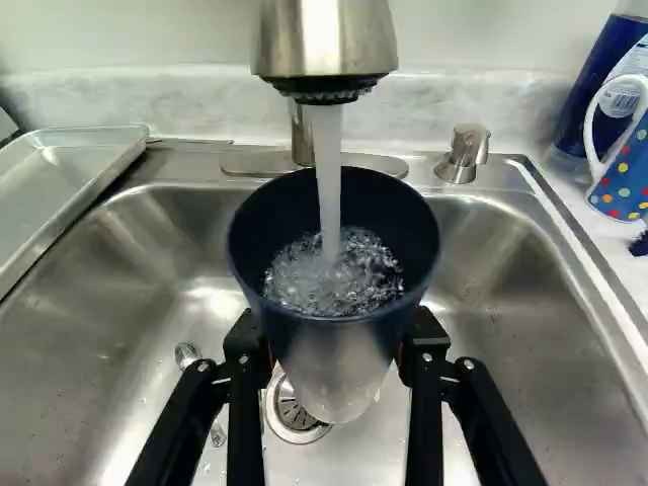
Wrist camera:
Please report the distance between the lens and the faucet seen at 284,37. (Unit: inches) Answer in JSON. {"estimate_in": 2.9}
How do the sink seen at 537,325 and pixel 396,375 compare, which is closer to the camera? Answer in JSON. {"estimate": "sink seen at 537,325"}
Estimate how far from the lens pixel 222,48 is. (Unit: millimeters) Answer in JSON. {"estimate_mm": 320}
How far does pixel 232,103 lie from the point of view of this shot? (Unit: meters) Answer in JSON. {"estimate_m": 0.349}
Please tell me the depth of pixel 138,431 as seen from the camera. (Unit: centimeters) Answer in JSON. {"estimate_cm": 31.1}
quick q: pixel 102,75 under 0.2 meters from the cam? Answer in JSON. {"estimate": false}
